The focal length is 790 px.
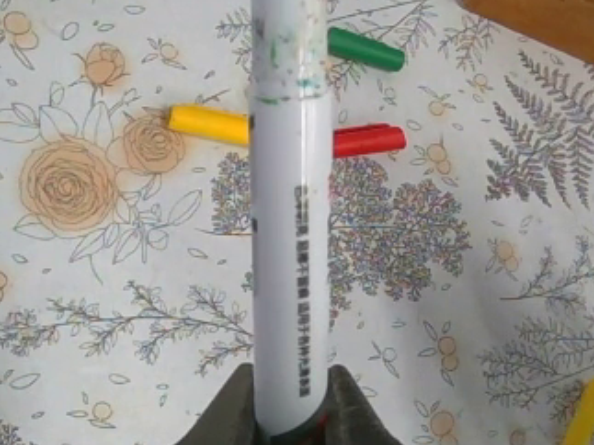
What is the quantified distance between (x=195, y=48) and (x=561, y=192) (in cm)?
20.6

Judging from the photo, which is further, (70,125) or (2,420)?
(70,125)

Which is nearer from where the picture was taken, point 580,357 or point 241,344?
point 241,344

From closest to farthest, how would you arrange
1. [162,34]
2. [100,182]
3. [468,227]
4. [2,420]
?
[2,420], [100,182], [162,34], [468,227]

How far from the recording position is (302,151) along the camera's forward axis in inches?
3.62

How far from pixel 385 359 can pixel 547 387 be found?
0.092 m

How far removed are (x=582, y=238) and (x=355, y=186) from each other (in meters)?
0.135

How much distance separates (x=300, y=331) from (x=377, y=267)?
0.896ft

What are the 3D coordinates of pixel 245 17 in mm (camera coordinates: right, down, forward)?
(-24, -95, 376)

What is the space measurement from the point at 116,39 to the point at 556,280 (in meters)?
0.247

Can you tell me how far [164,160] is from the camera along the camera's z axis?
34.6 centimetres

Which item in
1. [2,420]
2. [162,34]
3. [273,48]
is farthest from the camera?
[162,34]

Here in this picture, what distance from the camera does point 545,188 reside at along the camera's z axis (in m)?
0.420

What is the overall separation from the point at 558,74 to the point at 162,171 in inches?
9.11

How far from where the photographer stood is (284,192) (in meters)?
0.094

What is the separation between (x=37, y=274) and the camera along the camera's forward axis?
315 mm

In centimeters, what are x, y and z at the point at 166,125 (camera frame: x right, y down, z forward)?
(-5.7, -4.2, 34.9)

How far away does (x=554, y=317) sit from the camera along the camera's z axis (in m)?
0.403

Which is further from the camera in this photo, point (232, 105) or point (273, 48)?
point (232, 105)

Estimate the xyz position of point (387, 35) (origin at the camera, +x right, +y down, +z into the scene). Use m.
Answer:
(0.045, -0.093, 0.404)

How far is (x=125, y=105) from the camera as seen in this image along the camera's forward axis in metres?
0.345

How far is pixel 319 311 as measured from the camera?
0.102 metres

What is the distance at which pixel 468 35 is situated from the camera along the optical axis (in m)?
0.423
